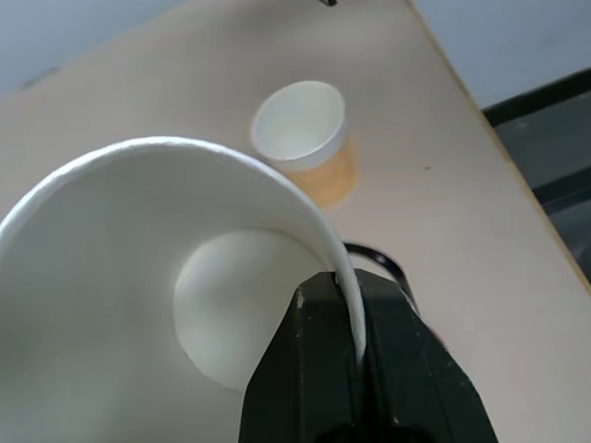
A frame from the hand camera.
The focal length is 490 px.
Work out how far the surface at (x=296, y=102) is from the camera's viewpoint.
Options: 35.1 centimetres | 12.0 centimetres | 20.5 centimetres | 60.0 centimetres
35.1 centimetres
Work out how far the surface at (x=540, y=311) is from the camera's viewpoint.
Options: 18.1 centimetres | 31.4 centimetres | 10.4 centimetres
31.4 centimetres
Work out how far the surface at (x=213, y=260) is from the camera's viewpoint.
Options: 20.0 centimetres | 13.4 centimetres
13.4 centimetres
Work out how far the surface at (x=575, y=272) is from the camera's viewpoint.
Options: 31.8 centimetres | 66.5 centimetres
31.8 centimetres
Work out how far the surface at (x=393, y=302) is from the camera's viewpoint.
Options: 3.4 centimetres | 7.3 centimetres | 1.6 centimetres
7.3 centimetres
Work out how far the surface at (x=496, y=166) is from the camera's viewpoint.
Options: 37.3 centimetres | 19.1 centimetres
37.3 centimetres
